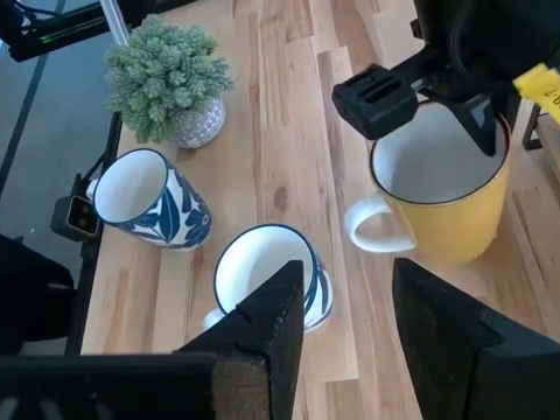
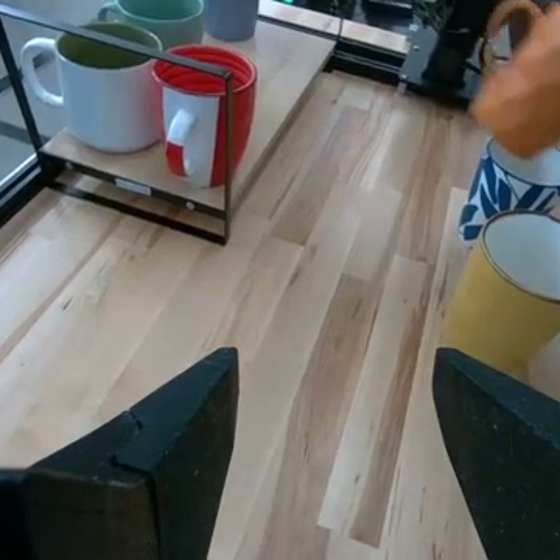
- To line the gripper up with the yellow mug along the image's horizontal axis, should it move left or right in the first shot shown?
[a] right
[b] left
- a
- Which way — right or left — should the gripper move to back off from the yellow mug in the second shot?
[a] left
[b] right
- a
